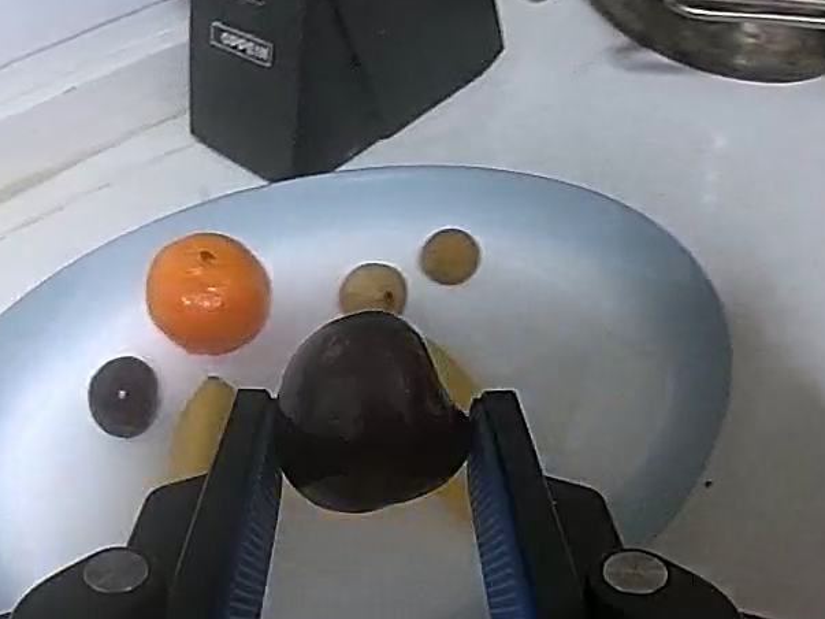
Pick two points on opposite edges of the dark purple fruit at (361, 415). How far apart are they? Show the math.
True size ≈ 2.8 cm
Opposite edges: (320, 328), (404, 505)
Size in the image = sqrt((404 - 320)^2 + (505 - 328)^2) = 196 px
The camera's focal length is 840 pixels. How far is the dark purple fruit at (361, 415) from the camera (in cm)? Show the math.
Distance = focal length * true size / size in the image = 840 * 2.8 / 196 = 12.0 cm
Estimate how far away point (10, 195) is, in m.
0.406
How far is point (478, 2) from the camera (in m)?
0.448
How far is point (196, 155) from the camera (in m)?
0.433
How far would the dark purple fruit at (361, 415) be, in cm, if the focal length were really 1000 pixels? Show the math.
Distance = focal length * true size / size in the image = 1000 * 2.8 / 196 = 14.3 cm
